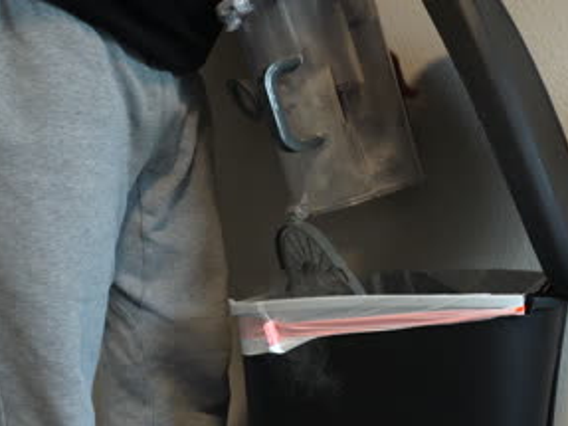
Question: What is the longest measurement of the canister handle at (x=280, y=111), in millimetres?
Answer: Around 117 millimetres, longest side.

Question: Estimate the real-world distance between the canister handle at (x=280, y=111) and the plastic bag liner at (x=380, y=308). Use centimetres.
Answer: That's roughly 32 centimetres.

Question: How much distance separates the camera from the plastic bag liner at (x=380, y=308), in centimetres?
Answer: The camera is 119 centimetres from the plastic bag liner at (x=380, y=308).

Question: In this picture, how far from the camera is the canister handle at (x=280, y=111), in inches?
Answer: The canister handle at (x=280, y=111) sits about 53 inches away.

